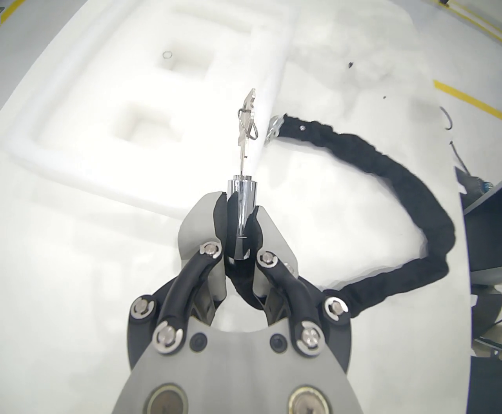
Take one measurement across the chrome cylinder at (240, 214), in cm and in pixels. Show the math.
True size ≈ 5.1 cm
Opposite edges: (238, 260), (242, 175)
Size in pixels = √((242 − 238)² + (260 − 175)²) = 85 px
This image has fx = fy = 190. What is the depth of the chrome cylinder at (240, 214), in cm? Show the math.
Distance = focal length × true size / size in pixels = 190 × 5.1 / 85 = 11.4 cm
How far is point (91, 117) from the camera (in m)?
0.156
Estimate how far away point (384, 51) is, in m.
0.311
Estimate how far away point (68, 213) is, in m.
0.163
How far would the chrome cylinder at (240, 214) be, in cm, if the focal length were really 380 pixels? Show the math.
Distance = focal length × true size / size in pixels = 380 × 5.1 / 85 = 22.8 cm
